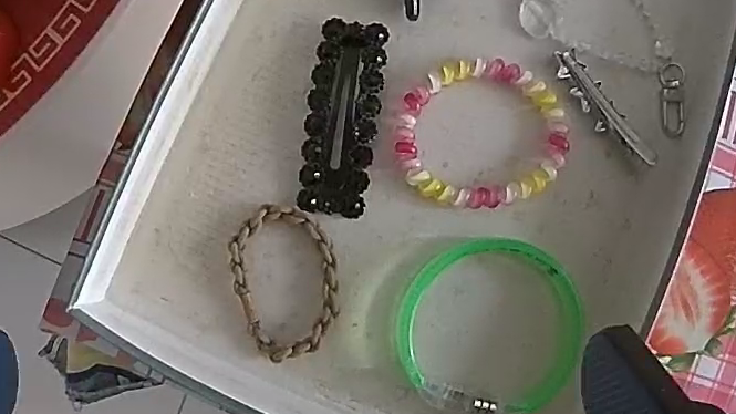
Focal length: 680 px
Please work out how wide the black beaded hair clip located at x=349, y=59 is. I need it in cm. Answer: 2.8 cm.
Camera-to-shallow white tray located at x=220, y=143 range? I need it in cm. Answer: 28.0 cm.
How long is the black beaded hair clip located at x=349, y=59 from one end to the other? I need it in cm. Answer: 7.8 cm.
